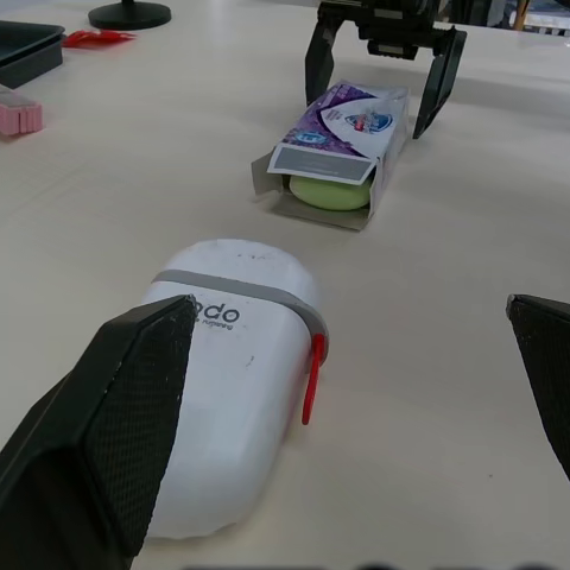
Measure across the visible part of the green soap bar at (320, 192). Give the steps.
Real size ≈ 4.6 cm
Endpoints: (292, 192), (368, 194)
Size in the image = √((368 − 292)² + (194 − 192)²) = 76 px
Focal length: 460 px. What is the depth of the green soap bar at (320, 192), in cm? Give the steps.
Distance = focal length × real size / size in the image = 460 × 4.6 / 76 = 27.8 cm
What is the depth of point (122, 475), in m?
0.07
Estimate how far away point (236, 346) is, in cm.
15.7
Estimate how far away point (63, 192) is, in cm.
29.6
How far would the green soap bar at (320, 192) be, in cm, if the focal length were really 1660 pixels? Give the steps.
Distance = focal length × real size / size in the image = 1660 × 4.6 / 76 = 100.5 cm
